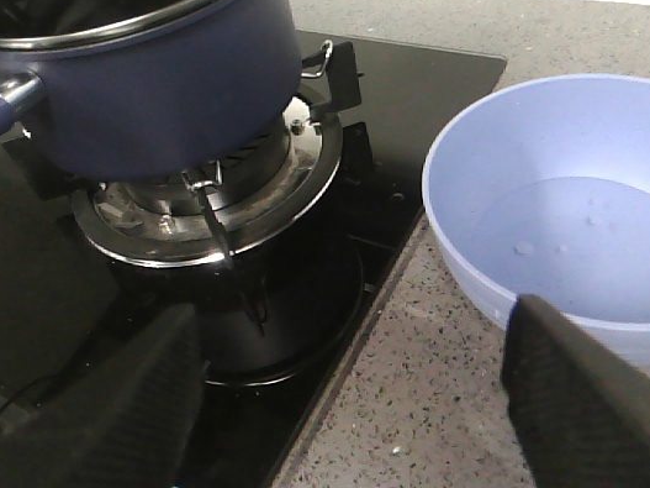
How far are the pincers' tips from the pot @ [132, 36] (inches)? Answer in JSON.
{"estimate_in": 7.3}
